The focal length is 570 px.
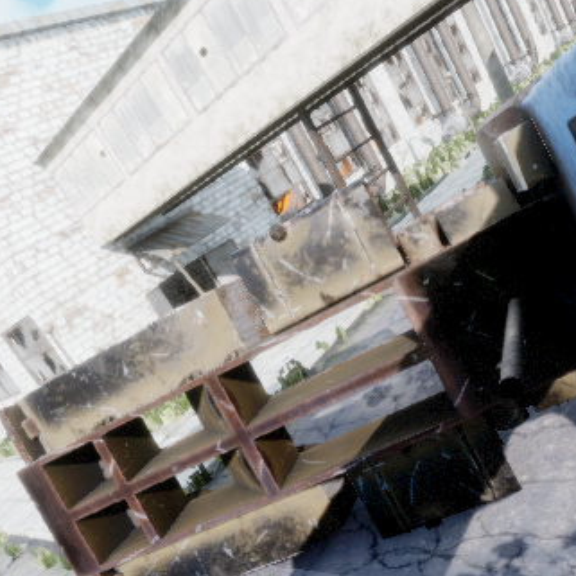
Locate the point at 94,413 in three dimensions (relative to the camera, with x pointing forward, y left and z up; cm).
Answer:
(596, 208, -136)

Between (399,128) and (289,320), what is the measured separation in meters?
28.7

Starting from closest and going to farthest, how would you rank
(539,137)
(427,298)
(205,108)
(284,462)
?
1. (539,137)
2. (427,298)
3. (284,462)
4. (205,108)

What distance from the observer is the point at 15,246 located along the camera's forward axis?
628 inches

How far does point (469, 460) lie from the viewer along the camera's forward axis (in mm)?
5144

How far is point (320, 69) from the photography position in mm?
11076

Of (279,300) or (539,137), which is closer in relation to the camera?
(539,137)

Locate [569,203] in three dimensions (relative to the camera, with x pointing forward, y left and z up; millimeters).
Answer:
(4464, -2093, 606)

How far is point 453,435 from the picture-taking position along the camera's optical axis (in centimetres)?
515

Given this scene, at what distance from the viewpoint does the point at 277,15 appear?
11.1 meters

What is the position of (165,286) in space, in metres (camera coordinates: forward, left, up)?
(28.08, 6.04, -0.01)

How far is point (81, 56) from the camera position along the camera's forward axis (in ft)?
63.4

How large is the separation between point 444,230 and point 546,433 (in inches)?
93.7

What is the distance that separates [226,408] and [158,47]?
10.0m

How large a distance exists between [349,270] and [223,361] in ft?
4.77

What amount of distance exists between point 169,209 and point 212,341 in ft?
47.2

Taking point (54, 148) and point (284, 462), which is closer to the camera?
point (284, 462)

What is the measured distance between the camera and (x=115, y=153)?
15.3m

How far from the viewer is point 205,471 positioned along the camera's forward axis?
887 centimetres

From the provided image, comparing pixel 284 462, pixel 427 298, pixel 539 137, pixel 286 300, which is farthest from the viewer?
pixel 284 462

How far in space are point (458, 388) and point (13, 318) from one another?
16.1m

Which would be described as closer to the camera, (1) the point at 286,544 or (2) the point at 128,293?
(1) the point at 286,544

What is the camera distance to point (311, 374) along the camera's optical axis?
1101 centimetres
